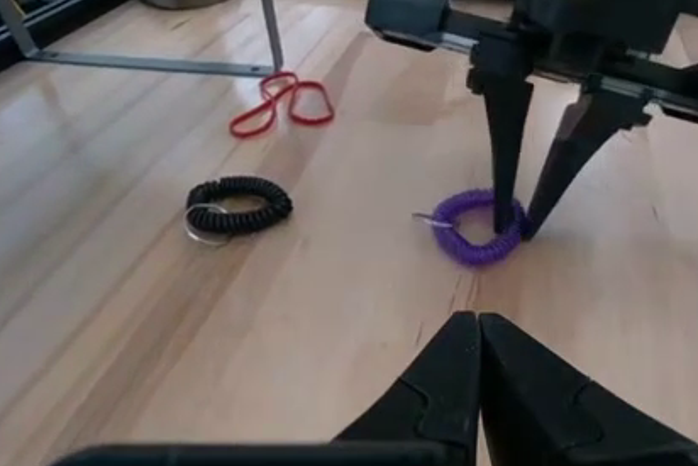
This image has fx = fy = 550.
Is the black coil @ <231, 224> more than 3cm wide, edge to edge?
Yes
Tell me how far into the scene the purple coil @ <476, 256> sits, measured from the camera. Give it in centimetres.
Approx. 26.3cm
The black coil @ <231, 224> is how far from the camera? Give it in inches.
Approx. 10.7in
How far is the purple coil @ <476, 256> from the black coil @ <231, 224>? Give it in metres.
Approx. 0.123m
